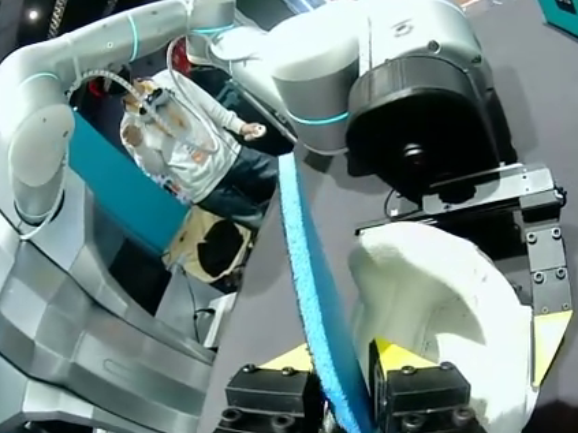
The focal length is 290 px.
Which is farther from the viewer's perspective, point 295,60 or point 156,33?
point 156,33

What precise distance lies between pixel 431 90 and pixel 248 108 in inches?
78.84

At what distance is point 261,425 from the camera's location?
2.62 inches

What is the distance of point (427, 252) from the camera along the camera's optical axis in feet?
0.326

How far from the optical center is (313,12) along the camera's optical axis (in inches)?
9.87

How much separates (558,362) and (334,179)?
1.240 ft

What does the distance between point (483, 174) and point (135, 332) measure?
740 mm

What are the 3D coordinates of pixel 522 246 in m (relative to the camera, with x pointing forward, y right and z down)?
(0.152, 0.160, 0.019)

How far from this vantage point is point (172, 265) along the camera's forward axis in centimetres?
111.9

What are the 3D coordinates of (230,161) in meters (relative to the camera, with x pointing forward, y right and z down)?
(1.381, -0.291, -0.265)

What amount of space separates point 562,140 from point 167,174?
1.428 m

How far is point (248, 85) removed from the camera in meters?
0.411

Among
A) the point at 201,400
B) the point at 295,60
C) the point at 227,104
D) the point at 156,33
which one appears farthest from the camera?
the point at 227,104

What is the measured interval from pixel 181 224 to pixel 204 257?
0.401m

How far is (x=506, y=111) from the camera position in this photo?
0.237 m

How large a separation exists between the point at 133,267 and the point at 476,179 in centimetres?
105.7

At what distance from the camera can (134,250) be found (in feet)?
3.117

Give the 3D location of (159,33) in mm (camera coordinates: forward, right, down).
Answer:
(401, -247, -320)

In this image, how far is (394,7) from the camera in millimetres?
185

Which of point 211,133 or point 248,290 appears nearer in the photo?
point 248,290

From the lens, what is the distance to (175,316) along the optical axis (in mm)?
1009

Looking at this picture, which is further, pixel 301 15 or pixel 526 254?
pixel 301 15

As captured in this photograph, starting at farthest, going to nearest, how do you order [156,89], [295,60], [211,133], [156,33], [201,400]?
[211,133] → [156,89] → [201,400] → [156,33] → [295,60]
